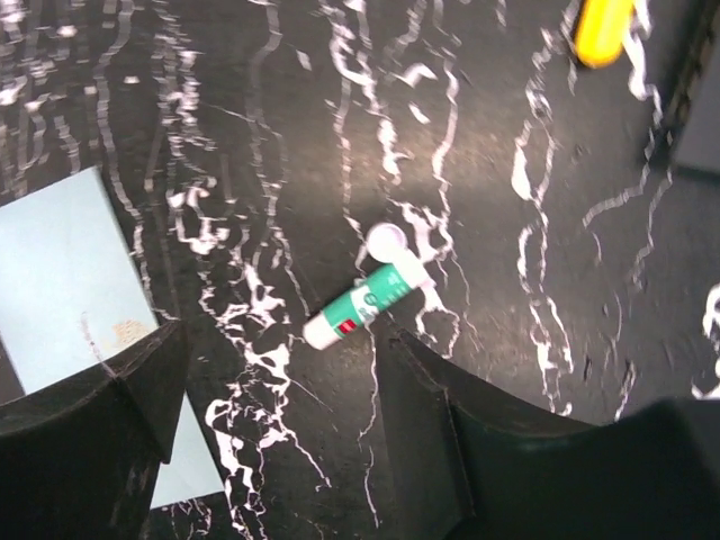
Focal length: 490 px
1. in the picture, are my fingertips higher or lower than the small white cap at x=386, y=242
Lower
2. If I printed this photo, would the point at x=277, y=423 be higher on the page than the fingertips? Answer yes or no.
No
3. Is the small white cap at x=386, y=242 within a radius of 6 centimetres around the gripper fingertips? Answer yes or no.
No
